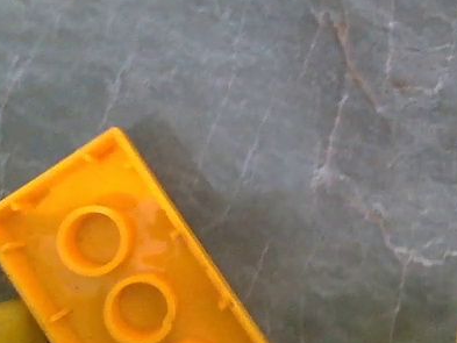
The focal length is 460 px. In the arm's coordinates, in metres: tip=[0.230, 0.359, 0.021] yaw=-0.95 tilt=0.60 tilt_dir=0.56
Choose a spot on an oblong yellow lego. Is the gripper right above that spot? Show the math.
Oblong yellow lego: pixel (140, 312)
Going straight down, the gripper lands at: (256, 320)
Gap right in the image ~ -0.023 m
Gap up in the image ~ 0.003 m
Image right, in the arm's axes = (cos(yaw), sin(yaw)) = (cos(-0.95), sin(-0.95)) = (0.582, -0.813)
Image up, in the arm's axes = (-sin(yaw), cos(yaw)) = (0.813, 0.582)
Move = gap right * image right + gap up * image up = -0.023 * (0.582, -0.813) + 0.003 * (0.813, 0.582) = (-0.011, 0.020) m
Target = tip + move = (0.230, 0.359) + (-0.011, 0.020) = (0.219, 0.379) m
Distance to move = sqrt((-0.011)**2 + 0.020**2) = 0.023 m
Lined up (within 0.02 m)? 0.023 >= 0.02, so no
